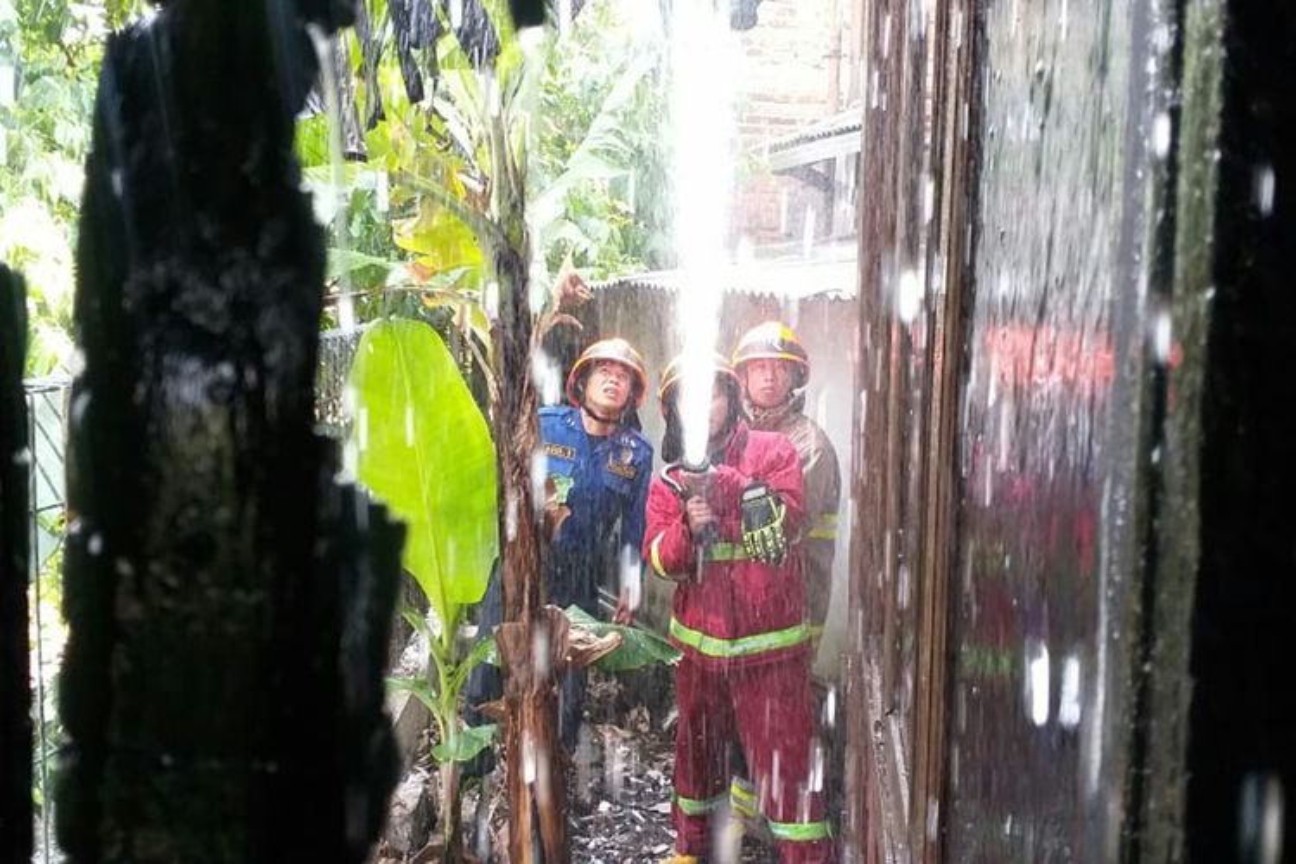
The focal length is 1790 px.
(1) Can you measure the banana plant near (438, 512) to pixel (393, 147)?
Solution: 1.20 m.
(2) Length of the straight line joining pixel (133, 247) and pixel (406, 479)?
Solution: 2.10 m.
(3) Depth reading at the banana plant near (438, 512)?
Solution: 4.98 m.
(4) Distance of pixel (406, 479) from the lens?
Solution: 4.86 m.
(5) Guess how far pixel (393, 147) is from the lens.
Solution: 5.45 m.
(6) Pixel (1188, 540) is how far from the camera?
Solution: 2.61 m.
(7) pixel (133, 247) further than 6 m from cam
Return a boolean.
Solution: False
